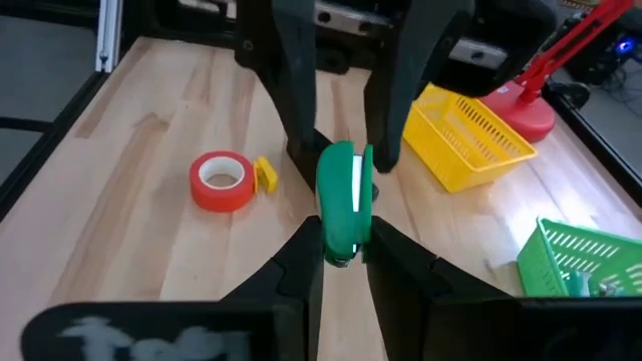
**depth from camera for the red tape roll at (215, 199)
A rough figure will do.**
Seen from the camera, the red tape roll at (215, 199) lies at a depth of 12 in.

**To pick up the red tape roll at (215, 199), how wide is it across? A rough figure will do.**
The estimated width of the red tape roll at (215, 199) is 2 in.

